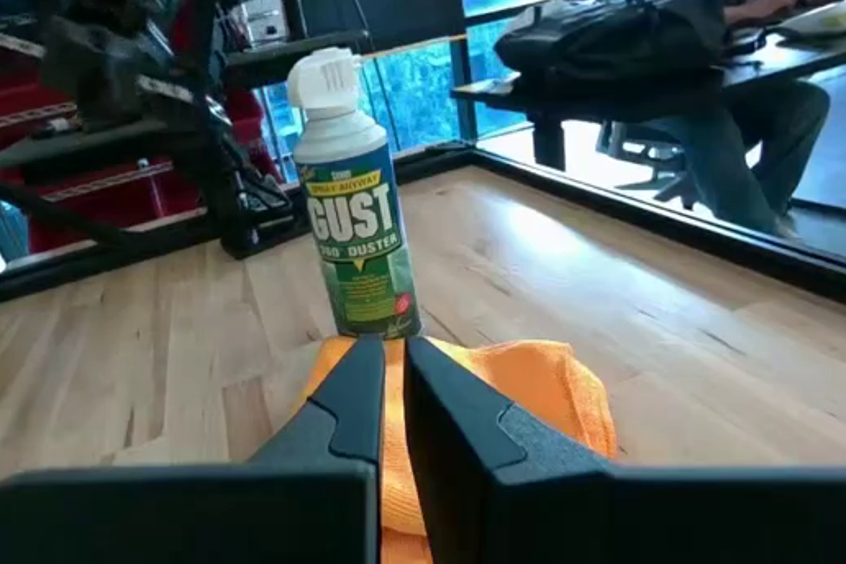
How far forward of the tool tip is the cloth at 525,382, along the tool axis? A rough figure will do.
around 17cm
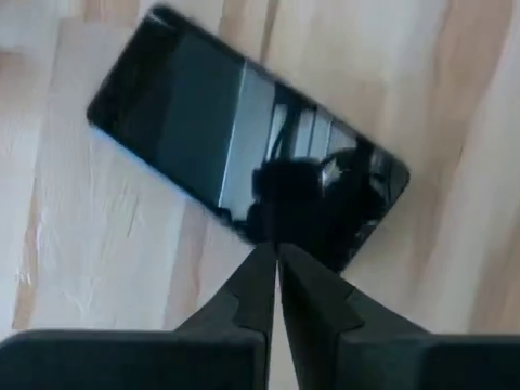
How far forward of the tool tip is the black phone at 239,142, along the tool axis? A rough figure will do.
around 8cm
